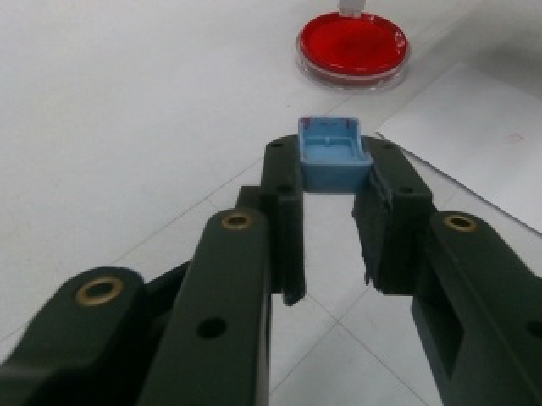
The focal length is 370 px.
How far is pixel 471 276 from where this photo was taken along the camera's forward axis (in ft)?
0.20

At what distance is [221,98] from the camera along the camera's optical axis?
0.24 m

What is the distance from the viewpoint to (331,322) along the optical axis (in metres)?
0.15

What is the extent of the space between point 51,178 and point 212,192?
8.9 centimetres

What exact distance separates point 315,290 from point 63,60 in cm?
24.6

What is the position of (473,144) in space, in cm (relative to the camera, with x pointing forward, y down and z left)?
(20.9, -3.5, -12.1)

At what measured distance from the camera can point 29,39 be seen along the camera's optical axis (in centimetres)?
29.3

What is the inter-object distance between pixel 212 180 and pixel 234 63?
0.11m

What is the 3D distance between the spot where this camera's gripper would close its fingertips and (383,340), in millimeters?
82

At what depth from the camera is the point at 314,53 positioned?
244mm

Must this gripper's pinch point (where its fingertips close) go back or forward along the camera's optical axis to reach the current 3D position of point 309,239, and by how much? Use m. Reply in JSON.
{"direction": "forward", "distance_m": 0.073}

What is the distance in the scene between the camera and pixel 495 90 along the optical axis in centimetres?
23.8

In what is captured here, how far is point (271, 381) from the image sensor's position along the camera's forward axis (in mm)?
143

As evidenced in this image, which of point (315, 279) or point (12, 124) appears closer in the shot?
point (315, 279)

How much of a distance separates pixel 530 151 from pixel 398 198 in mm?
176

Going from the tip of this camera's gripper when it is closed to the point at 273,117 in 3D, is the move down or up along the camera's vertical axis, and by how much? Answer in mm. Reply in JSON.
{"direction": "up", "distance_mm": 49}

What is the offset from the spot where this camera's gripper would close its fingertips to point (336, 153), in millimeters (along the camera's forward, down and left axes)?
(1, -10, -5)

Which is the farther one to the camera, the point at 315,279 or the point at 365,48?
the point at 365,48

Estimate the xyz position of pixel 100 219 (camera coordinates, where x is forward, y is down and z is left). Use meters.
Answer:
(0.193, 0.008, 0.085)

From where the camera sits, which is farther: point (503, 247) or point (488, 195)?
point (488, 195)

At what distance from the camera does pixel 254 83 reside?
0.25 metres

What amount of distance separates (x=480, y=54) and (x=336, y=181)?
0.775 ft

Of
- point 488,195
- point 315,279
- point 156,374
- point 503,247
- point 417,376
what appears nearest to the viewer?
point 156,374

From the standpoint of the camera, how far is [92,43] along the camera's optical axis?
0.29 metres

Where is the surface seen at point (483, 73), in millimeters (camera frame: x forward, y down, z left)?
(250, -93, -152)

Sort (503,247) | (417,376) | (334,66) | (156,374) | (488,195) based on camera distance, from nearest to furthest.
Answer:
(156,374)
(503,247)
(417,376)
(488,195)
(334,66)

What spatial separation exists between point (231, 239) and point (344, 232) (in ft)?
0.38
